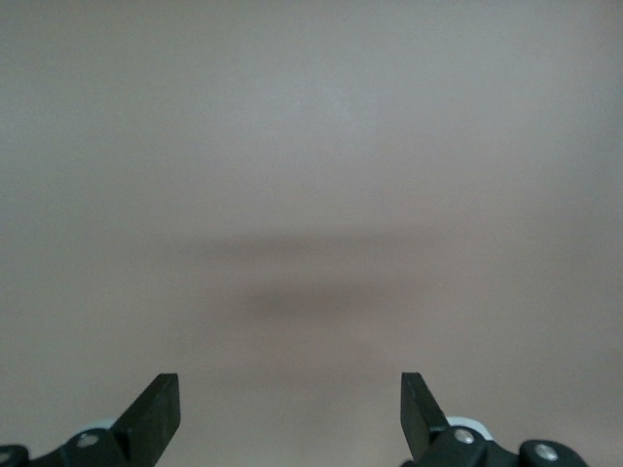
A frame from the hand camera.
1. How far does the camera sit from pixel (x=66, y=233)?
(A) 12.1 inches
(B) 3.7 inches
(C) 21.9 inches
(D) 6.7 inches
C
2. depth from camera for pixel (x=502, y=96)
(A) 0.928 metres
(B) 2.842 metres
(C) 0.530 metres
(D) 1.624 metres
C
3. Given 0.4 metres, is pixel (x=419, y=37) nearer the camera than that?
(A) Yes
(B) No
B
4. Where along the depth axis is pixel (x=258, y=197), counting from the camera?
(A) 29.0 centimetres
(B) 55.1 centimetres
B
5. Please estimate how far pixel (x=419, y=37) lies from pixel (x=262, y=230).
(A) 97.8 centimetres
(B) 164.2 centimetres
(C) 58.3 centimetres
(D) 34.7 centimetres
D
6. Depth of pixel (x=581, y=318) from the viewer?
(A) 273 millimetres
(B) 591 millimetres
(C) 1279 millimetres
B
